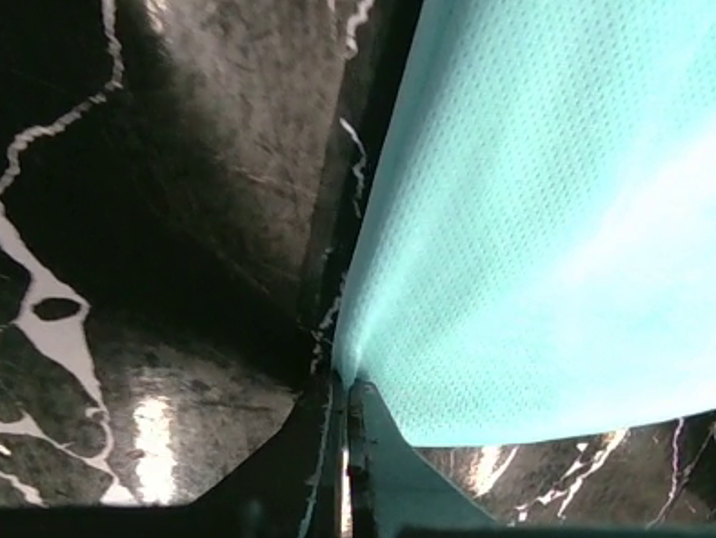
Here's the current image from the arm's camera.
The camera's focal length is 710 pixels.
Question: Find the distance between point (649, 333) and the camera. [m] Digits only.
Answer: 0.172

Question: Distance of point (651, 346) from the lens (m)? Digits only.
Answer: 0.174

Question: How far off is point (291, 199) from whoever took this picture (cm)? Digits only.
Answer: 12.3

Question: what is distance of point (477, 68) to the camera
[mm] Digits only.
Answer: 118

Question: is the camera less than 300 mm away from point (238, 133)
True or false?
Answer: true

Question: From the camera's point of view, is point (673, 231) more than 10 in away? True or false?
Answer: false

